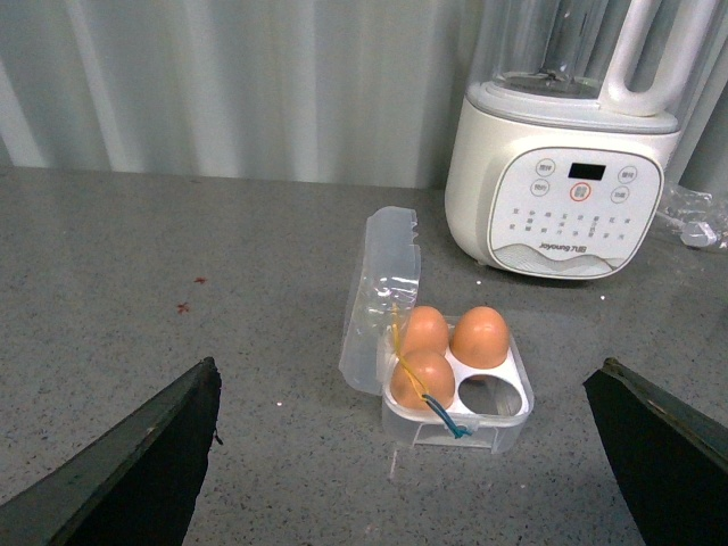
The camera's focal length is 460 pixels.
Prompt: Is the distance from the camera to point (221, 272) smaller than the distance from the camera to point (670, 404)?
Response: no

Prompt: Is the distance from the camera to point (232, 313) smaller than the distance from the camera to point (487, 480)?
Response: no

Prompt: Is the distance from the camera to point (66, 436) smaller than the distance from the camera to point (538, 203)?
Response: yes

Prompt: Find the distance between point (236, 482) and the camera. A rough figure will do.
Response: Estimated at 27 cm.

